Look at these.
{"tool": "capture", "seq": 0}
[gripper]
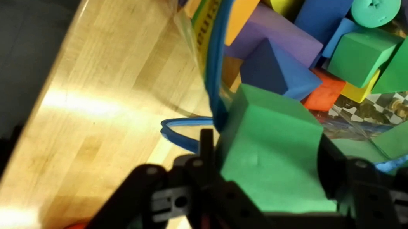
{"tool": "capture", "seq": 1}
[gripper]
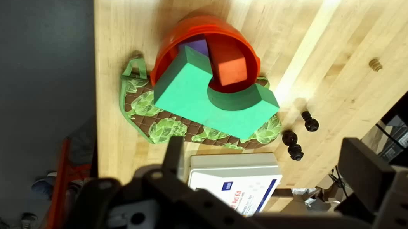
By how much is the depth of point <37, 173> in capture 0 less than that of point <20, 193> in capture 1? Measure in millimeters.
1742 millimetres.
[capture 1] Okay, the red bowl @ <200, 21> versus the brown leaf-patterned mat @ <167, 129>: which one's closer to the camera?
The red bowl.
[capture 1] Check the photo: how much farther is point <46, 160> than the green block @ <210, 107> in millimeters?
Around 1558 millimetres.
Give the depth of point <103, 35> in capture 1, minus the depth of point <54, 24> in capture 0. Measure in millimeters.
-808 millimetres.
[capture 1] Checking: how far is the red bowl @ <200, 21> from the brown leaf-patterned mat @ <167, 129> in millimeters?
Around 233 millimetres.
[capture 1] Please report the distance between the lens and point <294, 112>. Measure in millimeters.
Around 580 millimetres.
